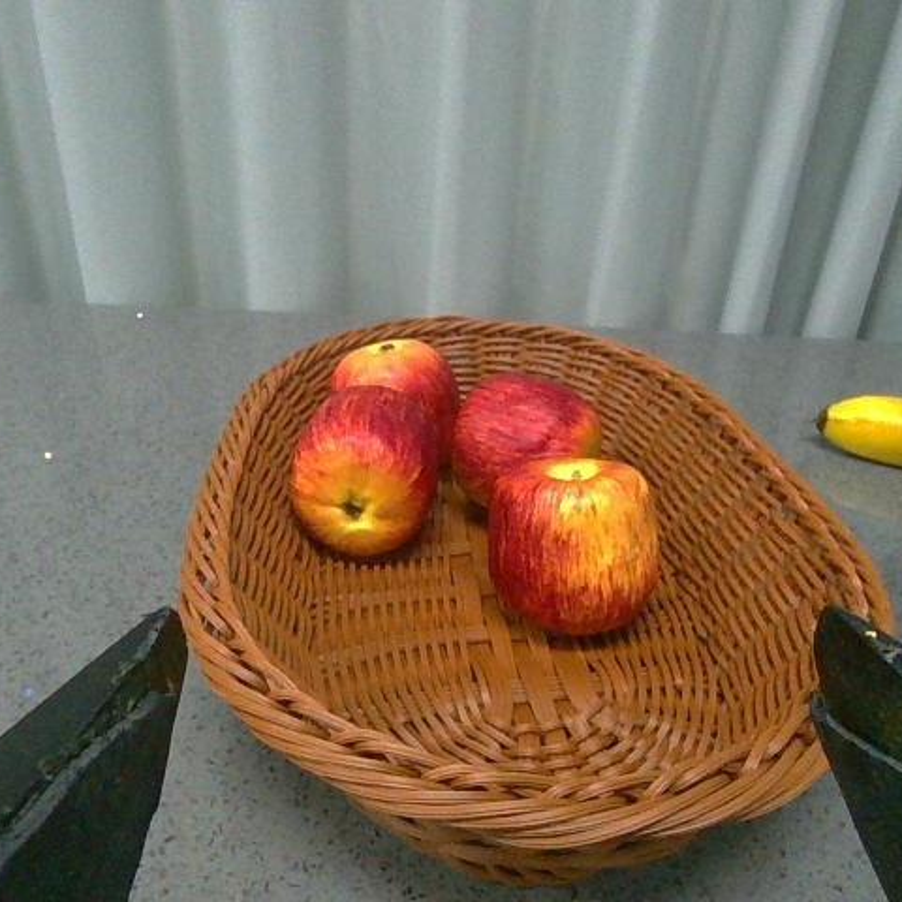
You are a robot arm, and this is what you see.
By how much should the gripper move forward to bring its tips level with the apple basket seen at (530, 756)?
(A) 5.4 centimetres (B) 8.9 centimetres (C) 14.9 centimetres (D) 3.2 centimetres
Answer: B
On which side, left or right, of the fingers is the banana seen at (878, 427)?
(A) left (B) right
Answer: B
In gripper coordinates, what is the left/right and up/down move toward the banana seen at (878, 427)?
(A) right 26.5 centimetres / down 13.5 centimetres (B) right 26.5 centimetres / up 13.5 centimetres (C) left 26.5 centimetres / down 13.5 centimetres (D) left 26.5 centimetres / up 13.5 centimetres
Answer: A
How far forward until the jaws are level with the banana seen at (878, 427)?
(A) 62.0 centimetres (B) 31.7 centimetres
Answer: B
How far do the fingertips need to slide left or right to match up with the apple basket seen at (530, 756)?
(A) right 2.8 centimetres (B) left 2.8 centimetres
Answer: A
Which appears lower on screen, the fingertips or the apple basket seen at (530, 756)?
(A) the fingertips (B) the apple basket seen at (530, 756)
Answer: B
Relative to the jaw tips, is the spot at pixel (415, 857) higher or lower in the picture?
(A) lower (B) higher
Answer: A
